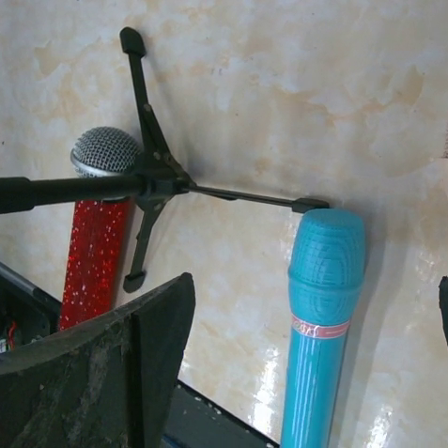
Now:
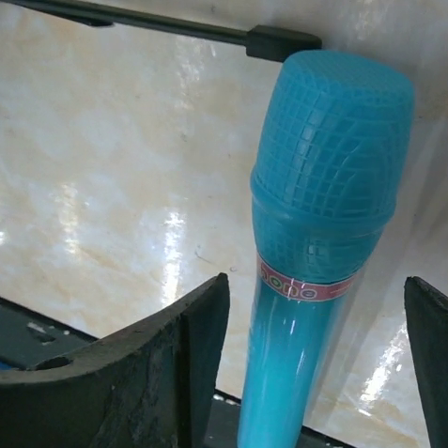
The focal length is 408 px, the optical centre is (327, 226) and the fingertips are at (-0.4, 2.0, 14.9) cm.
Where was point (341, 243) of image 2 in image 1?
[325, 299]
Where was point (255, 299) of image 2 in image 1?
[289, 340]
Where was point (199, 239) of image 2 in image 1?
[267, 316]
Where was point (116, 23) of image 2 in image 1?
[238, 198]
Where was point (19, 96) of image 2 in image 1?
[187, 233]
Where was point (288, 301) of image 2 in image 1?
[305, 338]
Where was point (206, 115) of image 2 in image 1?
[274, 240]
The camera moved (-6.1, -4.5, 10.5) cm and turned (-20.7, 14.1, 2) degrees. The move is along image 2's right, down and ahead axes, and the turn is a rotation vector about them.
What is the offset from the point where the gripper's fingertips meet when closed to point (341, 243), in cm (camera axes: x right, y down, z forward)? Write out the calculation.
Match in image 1: (325, 299)
Lens distortion: small
With the camera's turn undone = (325, 299) rotated by (20.7, -14.1, -2) degrees = (221, 151)
Shift in x = 221 - 341 = -120 px
Pixels from centre = 221 - 327 = -106 px
Depth = (focal length * move right - pixels from centre * move ahead) / shift = (408 * (-6.1) - (-106) * 10.5) / (-120) = (-2488.8 - (-1113)) / (-120) = -1375.8 / (-120) = 11.5 cm
Right of the camera = (x - centre x) * depth / focal length = (341 - 327) * 11.5 / 408 = 0.4 cm
Down from the camera = (y - centre y) * depth / focal length = (243 - 226) * 11.5 / 408 = 0.5 cm
Offset = (right, down, depth) - fingertips = (0.4, 0.5, 11.5) - (-0.4, 2.0, 14.9) = (0.8, -1.5, -3.4) cm
Between the fingers? no
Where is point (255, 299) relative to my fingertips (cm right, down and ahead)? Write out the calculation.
Match in image 1: (289, 340)
Lens distortion: small
With the camera's turn undone = (289, 340) rotated by (20.7, -14.1, -2) degrees = (187, 194)
Shift in y = 194 - 299 = -105 px
Pixels from centre = 194 - 226 = -32 px
Depth = (focal length * move down - pixels from centre * move ahead) / shift = (408 * (-4.5) - (-32) * 10.5) / (-105) = (-1836 - (-336)) / (-105) = -1500 / (-105) = 14.3 cm
Right of the camera = (x - centre x) * depth / focal length = (255 - 327) * 14.3 / 408 = -2.5 cm
Down from the camera = (y - centre y) * depth / focal length = (299 - 226) * 14.3 / 408 = 2.6 cm
Offset = (right, down, depth) - fingertips = (-2.5, 2.6, 14.3) - (-0.4, 2.0, 14.9) = (-2.1, 0.6, -0.6) cm
Between the fingers? maybe
